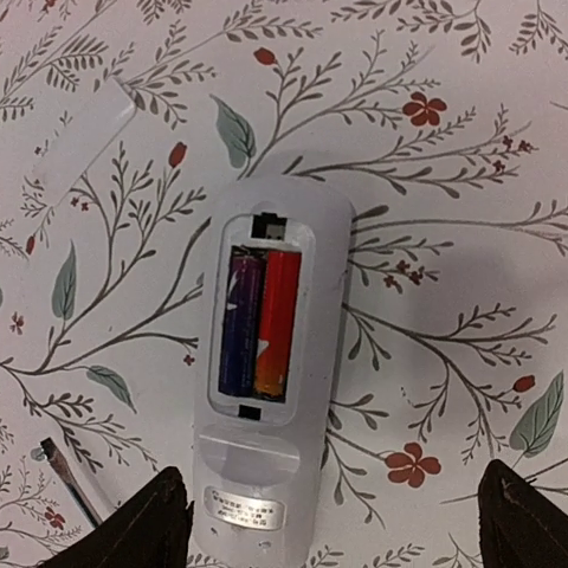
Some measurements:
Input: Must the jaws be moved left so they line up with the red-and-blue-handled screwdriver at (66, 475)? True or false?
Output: true
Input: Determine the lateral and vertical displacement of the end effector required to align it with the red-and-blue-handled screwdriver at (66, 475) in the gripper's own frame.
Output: 11.2 cm left and 4.4 cm down
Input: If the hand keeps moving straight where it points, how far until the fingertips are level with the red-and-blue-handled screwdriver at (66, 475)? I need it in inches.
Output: 1 inch
